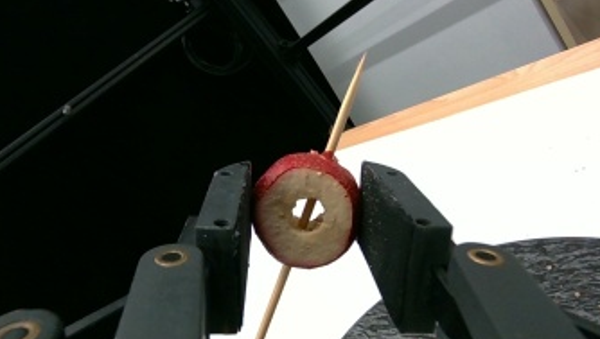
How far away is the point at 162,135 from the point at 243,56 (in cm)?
45.4

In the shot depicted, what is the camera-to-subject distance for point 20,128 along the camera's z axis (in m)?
1.04

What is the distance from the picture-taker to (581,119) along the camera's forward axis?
28.2 centimetres

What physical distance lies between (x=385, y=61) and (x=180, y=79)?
0.82 metres

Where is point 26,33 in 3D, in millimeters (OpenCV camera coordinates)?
(-804, -401, 1093)

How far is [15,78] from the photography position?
41.54 inches

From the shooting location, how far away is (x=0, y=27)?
1058 mm

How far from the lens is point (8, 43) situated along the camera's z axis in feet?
3.48

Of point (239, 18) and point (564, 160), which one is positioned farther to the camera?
point (239, 18)

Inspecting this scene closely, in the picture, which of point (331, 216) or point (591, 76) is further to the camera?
point (591, 76)

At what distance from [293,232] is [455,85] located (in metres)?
1.58

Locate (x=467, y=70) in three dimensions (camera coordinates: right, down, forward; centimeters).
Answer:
(61.6, -36.4, 148.1)

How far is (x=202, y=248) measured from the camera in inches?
2.88

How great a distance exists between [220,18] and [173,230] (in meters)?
0.80

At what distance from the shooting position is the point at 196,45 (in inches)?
56.13

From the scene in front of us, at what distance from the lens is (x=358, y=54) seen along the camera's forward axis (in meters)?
1.67

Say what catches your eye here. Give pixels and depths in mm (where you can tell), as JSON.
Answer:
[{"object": "skewer", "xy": [345, 103]}, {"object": "cored red fruit slice", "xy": [308, 239], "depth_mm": 103}]

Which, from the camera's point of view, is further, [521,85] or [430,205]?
[521,85]
